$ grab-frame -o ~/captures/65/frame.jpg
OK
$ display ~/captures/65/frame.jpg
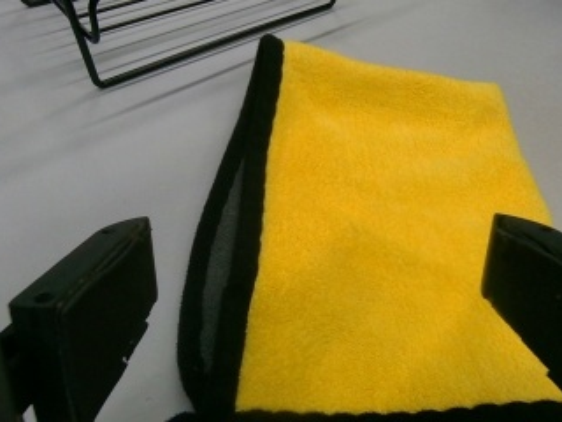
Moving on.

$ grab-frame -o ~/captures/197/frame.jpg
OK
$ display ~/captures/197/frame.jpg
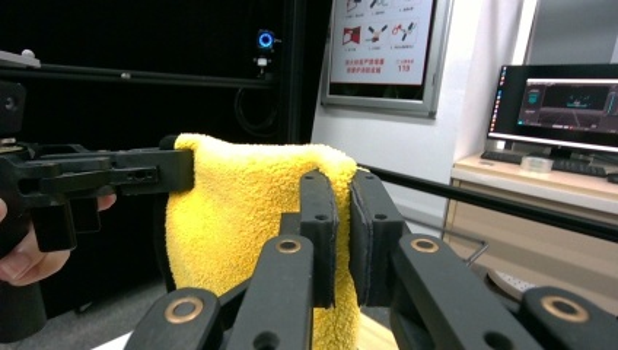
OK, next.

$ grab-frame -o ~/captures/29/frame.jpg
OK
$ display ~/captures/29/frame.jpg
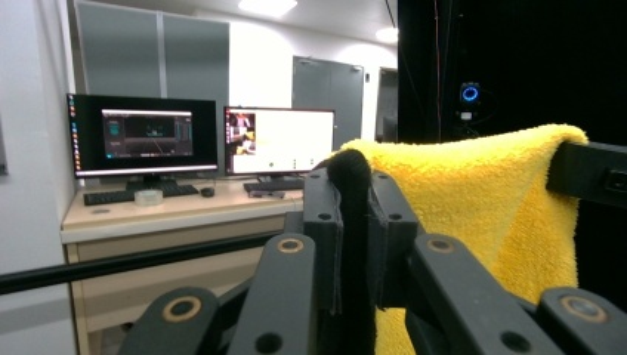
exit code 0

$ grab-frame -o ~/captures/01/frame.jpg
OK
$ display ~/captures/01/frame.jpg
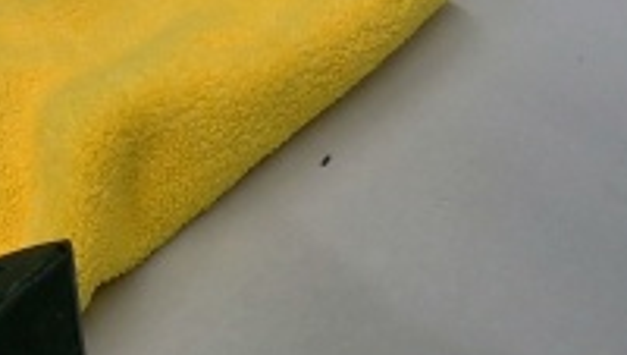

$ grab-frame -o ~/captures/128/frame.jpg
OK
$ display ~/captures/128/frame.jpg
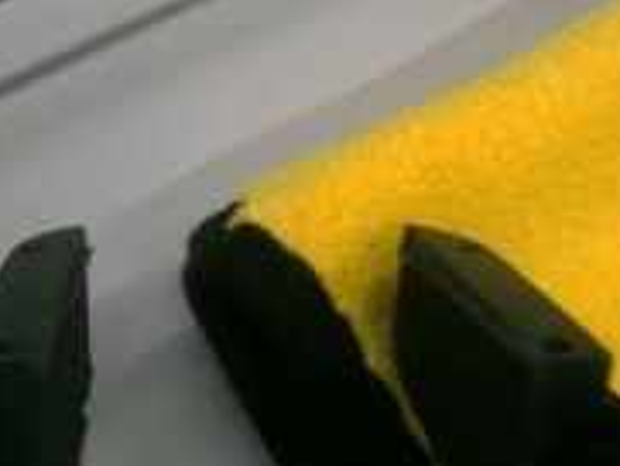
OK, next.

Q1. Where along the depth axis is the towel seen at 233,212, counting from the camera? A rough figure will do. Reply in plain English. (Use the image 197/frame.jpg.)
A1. Measured from the camera, the towel seen at 233,212 is 6 in away.

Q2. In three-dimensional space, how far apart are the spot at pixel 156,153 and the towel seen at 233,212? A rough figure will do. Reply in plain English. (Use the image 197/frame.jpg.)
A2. A string stretched from the spot at pixel 156,153 to the towel seen at 233,212 would measure 2 in.

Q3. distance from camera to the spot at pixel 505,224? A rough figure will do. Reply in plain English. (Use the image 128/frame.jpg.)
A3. The distance between the lens and the spot at pixel 505,224 is 5 in.

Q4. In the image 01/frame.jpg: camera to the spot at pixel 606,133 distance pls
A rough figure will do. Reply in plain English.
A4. The range from the camera to the spot at pixel 606,133 is 7 in.

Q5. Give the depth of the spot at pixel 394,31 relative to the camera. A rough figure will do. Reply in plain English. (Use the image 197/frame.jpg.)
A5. The spot at pixel 394,31 lies at roughly 55 in from the camera.

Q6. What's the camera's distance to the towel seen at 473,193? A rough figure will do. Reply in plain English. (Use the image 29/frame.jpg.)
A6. Seen from the camera, the towel seen at 473,193 lies at a depth of 5 in.

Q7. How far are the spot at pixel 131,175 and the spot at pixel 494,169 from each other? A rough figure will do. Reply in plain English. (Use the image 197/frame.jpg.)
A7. The distance from the spot at pixel 131,175 to the spot at pixel 494,169 is 54 in.

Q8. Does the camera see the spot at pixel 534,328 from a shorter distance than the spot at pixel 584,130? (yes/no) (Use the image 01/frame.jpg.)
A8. yes

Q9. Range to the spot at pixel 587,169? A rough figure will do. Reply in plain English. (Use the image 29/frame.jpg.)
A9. The camera sees the spot at pixel 587,169 at a depth of 5 in.

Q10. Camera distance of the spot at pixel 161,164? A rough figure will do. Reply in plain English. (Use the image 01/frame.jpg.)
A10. The scene depth at the spot at pixel 161,164 is 6 in.

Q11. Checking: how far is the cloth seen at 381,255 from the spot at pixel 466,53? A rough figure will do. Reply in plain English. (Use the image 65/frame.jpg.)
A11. The distance of the cloth seen at 381,255 from the spot at pixel 466,53 is about 8 in.

